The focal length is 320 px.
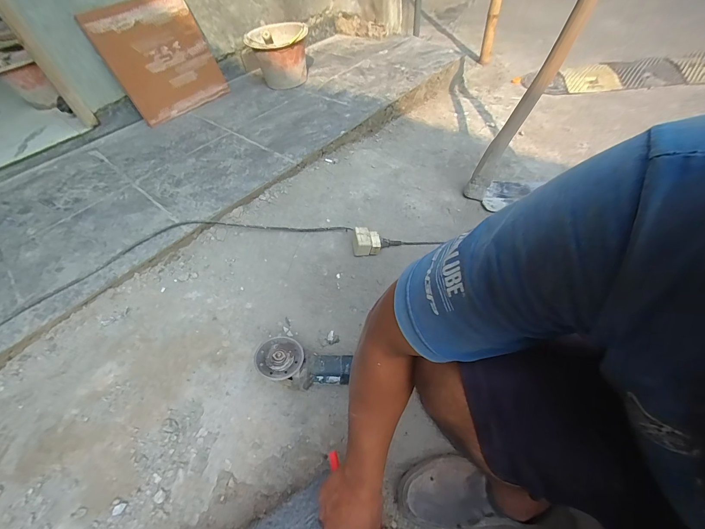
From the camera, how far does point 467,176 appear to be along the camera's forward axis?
3.708 feet

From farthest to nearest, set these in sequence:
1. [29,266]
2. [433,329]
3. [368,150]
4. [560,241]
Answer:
1. [368,150]
2. [29,266]
3. [433,329]
4. [560,241]

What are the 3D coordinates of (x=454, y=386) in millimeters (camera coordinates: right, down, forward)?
(93, 112, 295)

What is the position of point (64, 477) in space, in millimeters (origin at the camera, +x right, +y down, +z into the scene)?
(-522, 386, 588)

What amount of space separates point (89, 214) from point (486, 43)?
82.92 inches

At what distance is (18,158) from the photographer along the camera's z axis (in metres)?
1.275

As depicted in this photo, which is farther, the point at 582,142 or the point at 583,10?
the point at 582,142

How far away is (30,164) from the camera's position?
1287 millimetres

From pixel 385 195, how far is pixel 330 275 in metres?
0.346

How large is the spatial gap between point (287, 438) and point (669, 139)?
2.281ft

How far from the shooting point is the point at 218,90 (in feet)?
5.135

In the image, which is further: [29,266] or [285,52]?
[285,52]

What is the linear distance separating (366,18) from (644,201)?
7.473ft

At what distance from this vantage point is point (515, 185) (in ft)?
3.606

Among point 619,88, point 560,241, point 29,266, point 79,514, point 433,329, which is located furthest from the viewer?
point 619,88

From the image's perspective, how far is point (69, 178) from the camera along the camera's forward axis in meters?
1.213

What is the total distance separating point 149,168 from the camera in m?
1.192

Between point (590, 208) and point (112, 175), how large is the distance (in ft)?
4.804

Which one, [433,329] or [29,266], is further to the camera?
[29,266]

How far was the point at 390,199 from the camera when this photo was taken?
1.044 metres

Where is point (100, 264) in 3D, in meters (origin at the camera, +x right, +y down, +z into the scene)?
(-0.675, -0.001, 0.867)

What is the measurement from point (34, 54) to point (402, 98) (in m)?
1.426

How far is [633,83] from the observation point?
1.525 metres
